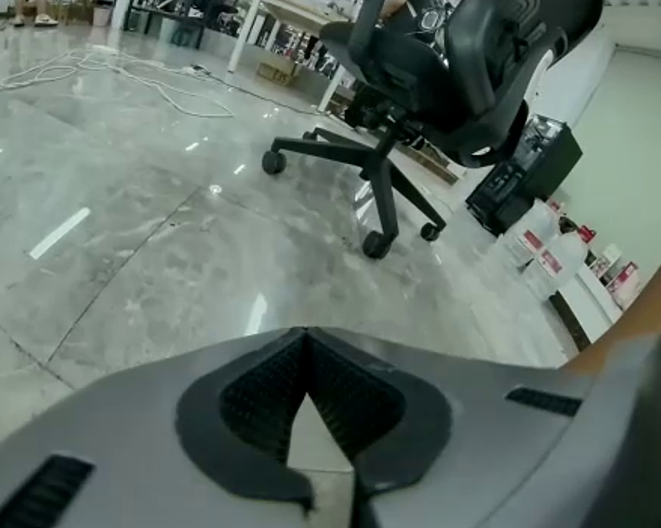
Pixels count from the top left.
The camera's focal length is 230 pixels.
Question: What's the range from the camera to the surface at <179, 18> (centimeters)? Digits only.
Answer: 135.6

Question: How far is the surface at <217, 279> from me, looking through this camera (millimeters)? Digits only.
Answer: 319

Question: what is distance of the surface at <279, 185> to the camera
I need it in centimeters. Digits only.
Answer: 58.5

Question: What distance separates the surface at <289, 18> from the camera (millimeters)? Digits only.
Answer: 1349

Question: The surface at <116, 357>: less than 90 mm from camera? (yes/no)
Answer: no

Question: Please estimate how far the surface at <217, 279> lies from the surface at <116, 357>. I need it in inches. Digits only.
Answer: 6.7

